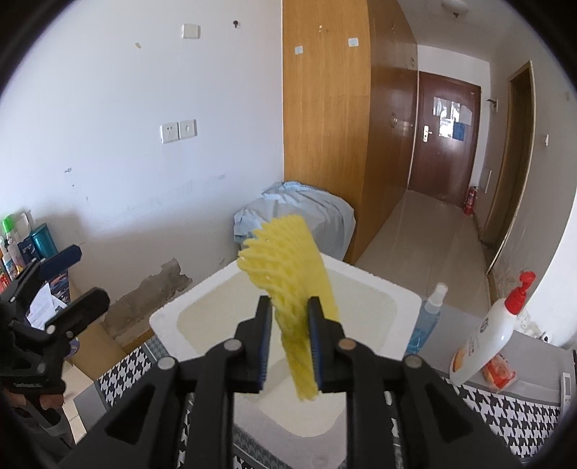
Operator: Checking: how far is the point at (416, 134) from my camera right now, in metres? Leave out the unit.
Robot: 2.659
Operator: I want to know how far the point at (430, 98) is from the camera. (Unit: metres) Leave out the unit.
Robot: 2.212
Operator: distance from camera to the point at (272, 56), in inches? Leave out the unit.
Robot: 38.5
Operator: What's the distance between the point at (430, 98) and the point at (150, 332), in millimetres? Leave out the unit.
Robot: 4108
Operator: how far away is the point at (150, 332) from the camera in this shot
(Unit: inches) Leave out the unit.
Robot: 38.9
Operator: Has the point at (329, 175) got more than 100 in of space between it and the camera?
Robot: No.
